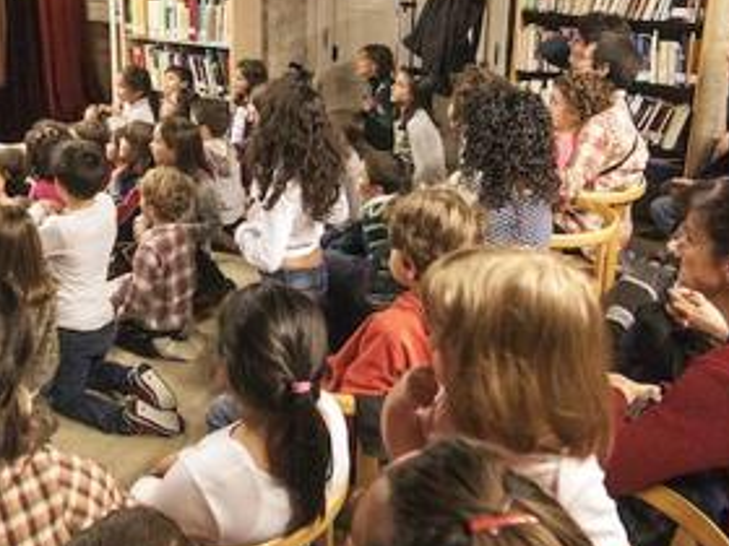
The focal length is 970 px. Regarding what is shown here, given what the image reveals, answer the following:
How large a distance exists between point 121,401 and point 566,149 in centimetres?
200

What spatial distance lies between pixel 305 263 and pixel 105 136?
177cm

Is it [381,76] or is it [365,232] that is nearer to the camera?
[365,232]

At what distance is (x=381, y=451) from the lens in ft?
7.66

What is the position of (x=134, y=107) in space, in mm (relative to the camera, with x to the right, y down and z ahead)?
(-1253, -901, 5125)

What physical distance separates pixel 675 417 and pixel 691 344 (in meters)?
0.66

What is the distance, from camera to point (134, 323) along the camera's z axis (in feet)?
11.9

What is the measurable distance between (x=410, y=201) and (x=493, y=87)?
42.8 inches

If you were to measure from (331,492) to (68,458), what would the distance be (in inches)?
27.4

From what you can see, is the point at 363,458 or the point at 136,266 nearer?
the point at 363,458

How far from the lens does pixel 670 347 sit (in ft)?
8.37

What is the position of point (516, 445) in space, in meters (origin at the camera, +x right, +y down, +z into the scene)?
(0.23, 0.27, 1.60)

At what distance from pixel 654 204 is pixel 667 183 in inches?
10.4

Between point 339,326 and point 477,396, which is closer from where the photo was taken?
point 477,396

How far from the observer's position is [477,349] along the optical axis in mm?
1595

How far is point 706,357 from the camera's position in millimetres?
1824

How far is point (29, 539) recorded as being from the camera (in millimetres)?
1164

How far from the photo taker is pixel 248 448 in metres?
1.70

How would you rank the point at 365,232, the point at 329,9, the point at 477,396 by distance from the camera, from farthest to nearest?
1. the point at 329,9
2. the point at 365,232
3. the point at 477,396

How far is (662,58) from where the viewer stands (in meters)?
5.39

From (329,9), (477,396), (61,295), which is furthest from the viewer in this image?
(329,9)

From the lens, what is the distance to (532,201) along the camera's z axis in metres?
3.22

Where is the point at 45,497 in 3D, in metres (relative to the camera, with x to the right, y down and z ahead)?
(-0.40, 0.29, 1.20)
